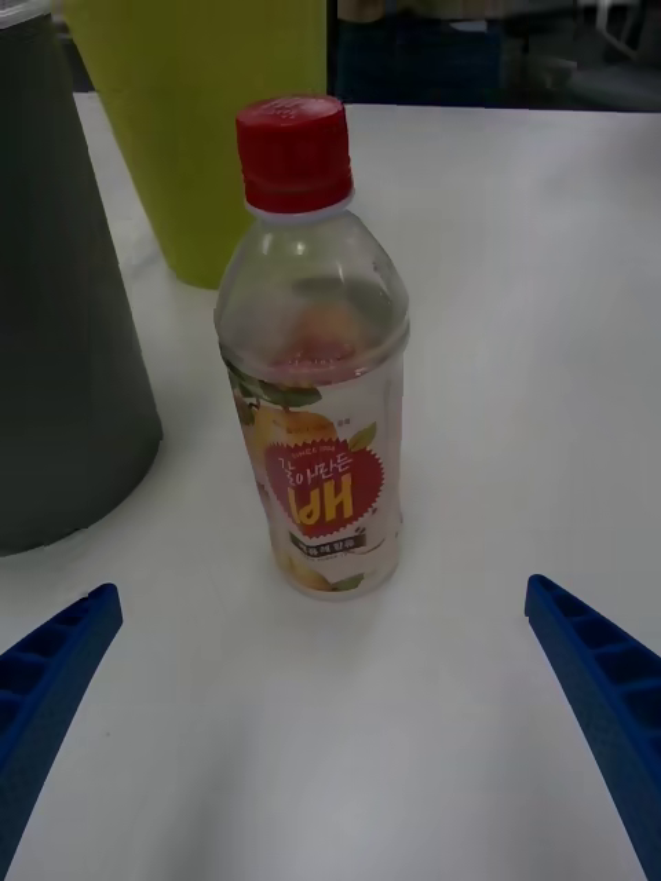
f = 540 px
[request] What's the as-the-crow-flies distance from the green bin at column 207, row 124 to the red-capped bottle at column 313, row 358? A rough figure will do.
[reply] 298mm
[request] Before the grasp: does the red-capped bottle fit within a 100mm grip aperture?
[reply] yes
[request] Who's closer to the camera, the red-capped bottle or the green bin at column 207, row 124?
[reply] the red-capped bottle
